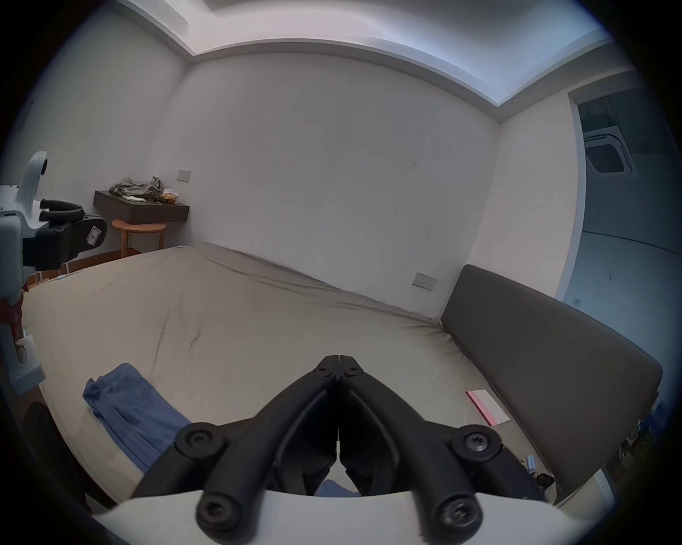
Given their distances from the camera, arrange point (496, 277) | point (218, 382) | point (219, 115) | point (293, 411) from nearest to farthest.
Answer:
point (293, 411)
point (218, 382)
point (496, 277)
point (219, 115)

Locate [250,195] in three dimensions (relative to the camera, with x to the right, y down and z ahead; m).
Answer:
(-0.671, -0.573, 1.323)

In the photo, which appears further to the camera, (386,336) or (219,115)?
(219,115)

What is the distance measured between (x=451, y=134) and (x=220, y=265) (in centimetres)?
187.7

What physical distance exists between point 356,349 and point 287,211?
1.028 metres

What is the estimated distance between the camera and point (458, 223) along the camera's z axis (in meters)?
1.308

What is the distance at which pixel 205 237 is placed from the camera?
1404 millimetres

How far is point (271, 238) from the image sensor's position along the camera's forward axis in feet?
4.555

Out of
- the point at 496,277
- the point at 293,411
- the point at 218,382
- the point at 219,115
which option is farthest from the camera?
the point at 219,115

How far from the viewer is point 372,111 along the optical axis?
1154mm

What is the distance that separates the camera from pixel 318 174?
4.198 ft

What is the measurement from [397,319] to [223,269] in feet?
3.614

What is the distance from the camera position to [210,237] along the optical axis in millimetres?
1402

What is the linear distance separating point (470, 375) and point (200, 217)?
84.00 inches

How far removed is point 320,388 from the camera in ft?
0.254

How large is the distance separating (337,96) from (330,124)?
26.7 cm

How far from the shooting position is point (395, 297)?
4.739ft

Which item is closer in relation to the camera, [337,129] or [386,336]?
[386,336]

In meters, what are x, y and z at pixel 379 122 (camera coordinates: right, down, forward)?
(0.276, -1.082, 1.173)

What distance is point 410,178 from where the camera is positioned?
125.9 cm

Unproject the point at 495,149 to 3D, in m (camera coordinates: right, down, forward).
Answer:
(1.295, -1.034, 1.146)

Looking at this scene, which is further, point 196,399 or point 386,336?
point 386,336

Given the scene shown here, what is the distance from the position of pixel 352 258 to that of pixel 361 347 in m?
0.721
